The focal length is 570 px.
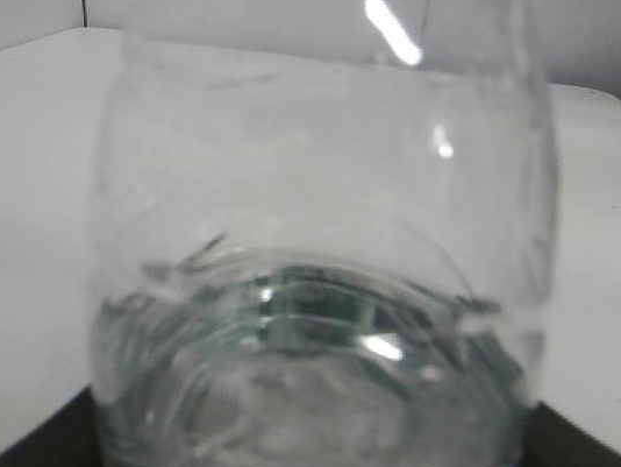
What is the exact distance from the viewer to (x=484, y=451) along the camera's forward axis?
0.297ft

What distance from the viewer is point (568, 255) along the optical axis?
302 mm

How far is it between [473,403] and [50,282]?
0.657 ft

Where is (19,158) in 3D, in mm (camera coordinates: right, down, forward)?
(-178, -45, 342)

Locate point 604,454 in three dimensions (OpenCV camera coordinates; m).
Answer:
(0.038, 0.029, 0.078)

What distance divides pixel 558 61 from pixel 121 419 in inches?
23.80

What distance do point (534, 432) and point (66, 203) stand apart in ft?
0.90

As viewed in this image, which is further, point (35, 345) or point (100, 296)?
point (100, 296)

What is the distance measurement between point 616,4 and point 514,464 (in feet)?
1.94

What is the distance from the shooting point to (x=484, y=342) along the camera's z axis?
249 mm

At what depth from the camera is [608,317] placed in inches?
10.18

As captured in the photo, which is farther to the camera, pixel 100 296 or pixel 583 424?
pixel 100 296

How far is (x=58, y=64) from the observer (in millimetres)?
528

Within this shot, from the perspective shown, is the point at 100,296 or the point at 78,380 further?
the point at 100,296

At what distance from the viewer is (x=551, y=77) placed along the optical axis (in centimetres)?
59.4

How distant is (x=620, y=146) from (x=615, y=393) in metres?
0.30

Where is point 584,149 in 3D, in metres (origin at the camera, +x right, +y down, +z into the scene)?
(0.207, -0.064, 0.444)

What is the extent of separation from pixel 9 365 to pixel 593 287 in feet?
0.82

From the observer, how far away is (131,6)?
67.3cm

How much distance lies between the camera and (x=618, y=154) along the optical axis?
0.44m

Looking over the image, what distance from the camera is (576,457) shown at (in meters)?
0.08
